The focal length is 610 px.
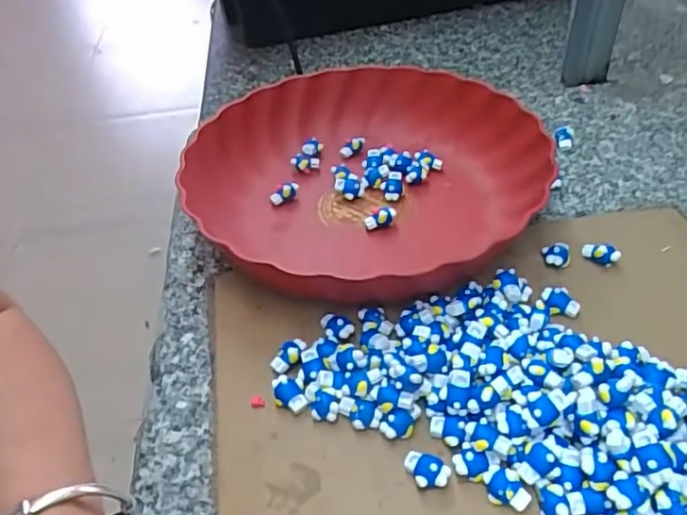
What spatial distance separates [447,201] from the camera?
456 mm

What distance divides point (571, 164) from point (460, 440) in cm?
26.5

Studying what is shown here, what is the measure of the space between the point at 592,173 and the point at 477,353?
0.22m

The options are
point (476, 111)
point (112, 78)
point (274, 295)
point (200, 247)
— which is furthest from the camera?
point (112, 78)

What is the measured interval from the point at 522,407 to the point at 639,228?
0.19 meters

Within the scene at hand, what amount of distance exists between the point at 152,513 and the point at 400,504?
4.66 inches

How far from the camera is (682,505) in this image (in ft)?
0.83

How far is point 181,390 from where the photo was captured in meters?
0.34

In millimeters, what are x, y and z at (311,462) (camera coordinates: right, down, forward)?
(-16, 102, 301)

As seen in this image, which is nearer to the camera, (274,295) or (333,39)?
(274,295)

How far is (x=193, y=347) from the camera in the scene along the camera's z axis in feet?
1.19

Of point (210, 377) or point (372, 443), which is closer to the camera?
point (372, 443)

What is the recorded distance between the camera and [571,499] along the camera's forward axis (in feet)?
0.89

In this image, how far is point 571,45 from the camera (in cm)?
57.2

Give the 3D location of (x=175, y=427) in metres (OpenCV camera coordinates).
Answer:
(-0.090, 0.091, 0.322)

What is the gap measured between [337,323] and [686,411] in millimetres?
179

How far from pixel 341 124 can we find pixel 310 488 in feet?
1.05

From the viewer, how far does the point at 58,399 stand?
28.2 centimetres

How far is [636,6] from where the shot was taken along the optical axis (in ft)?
2.32

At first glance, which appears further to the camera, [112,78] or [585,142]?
[112,78]

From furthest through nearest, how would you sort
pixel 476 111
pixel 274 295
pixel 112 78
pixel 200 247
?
pixel 112 78
pixel 476 111
pixel 200 247
pixel 274 295

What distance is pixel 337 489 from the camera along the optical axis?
290mm

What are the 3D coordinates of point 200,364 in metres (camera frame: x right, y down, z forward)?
(-0.083, 0.062, 0.352)
